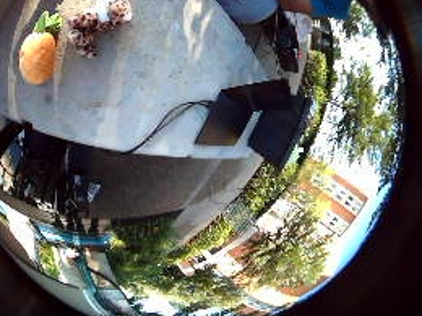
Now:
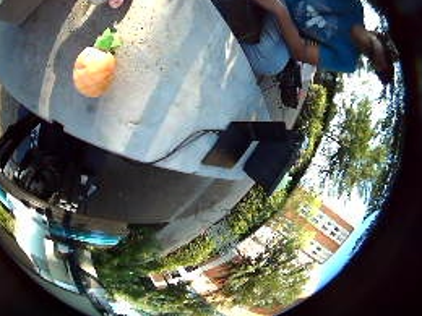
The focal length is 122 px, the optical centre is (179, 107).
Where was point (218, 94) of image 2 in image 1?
[196, 57]
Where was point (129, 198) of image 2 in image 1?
[136, 191]
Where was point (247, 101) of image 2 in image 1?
[237, 64]
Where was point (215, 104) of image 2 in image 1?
[194, 70]
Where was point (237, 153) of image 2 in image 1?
[237, 127]
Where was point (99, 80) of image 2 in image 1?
[36, 61]
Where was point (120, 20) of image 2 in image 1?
[62, 0]
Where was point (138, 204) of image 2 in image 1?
[148, 196]
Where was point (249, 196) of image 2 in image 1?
[260, 172]
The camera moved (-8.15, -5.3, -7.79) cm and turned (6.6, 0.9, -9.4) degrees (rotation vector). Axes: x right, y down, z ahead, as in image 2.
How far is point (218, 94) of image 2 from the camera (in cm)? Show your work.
Same point in image 1: (196, 57)
Lens distortion: small
Corrected for the turn = (196, 57) rotated by (-6.6, -0.9, 9.4) degrees = (200, 76)
Shift in x = 200 - 218 = -18 px
Pixels from centre = 200 - 179 = 21 px
Depth = (focal length * move right - pixels from centre * move ahead) / shift = (122 * (-8.15) - 21 * (-7.79)) / (-18) = (-994.3 - (-163.59)) / (-18) = -830.71 / (-18) = 46.2 cm
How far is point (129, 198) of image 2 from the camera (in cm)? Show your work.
Same point in image 1: (136, 191)
Lens distortion: too large to triangulate
Estimated depth ≈ 110.3 cm
